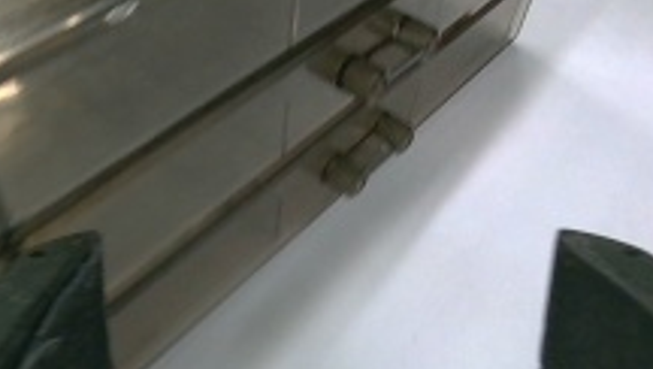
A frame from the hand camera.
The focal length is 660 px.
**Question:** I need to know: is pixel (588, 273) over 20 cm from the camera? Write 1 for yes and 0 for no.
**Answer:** 0

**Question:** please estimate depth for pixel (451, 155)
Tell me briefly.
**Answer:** About 23 cm.

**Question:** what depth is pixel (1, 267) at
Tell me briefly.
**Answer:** Roughly 9 cm from the viewpoint.

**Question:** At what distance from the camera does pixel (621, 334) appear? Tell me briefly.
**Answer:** That's 8 cm.

